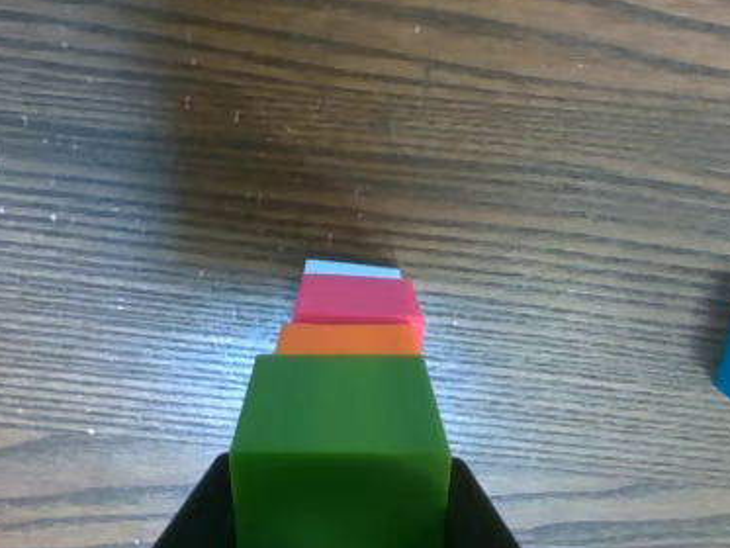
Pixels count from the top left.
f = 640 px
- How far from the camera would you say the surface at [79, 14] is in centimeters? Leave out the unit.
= 15.6
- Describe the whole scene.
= A gripper at the bottom of the view holds a green block above a wooden surface with dark grain. Orange, pink and light blue pieces show just beyond the green block. Part of a blue object is visible at the right edge, and small pale specks are scattered over the wood.
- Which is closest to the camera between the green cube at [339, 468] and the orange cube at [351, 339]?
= green cube
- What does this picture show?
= It shows a close view of colourful blocks, with a green one in front between dark gripper fingers, over a wood-grain surface.
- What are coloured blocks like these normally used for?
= They are normally used for stacking and building.
